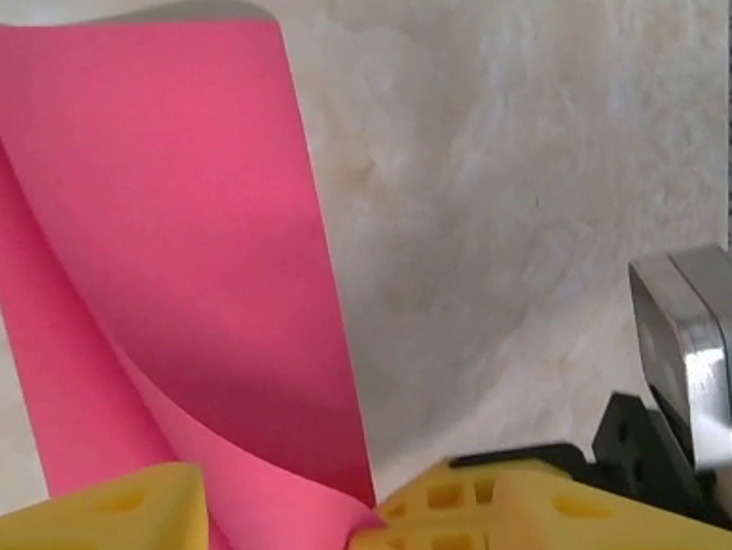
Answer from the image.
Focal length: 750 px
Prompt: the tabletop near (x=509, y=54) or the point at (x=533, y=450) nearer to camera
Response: point at (x=533, y=450)

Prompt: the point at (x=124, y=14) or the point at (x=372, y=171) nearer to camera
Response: point at (x=124, y=14)

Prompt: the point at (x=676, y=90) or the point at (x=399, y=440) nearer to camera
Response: point at (x=399, y=440)

